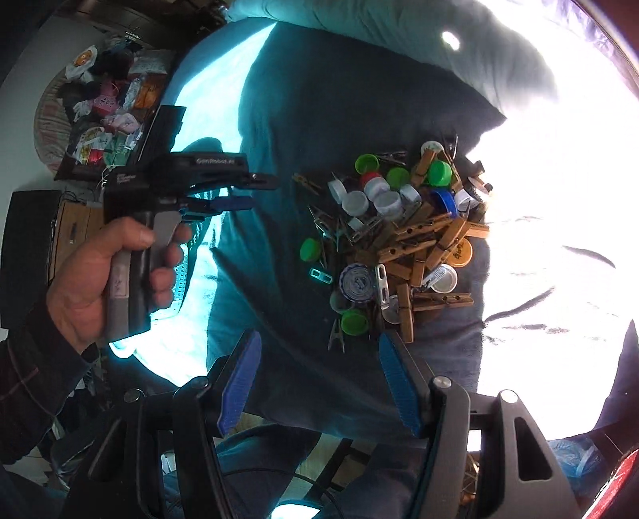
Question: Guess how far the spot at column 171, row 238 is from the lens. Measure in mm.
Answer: Maybe 175 mm.

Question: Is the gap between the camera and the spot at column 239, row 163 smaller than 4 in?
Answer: no

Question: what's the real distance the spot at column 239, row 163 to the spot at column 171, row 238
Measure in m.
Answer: They're about 0.085 m apart.

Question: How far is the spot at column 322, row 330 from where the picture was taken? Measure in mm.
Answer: It's about 281 mm away.

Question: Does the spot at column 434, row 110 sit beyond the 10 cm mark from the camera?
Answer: yes

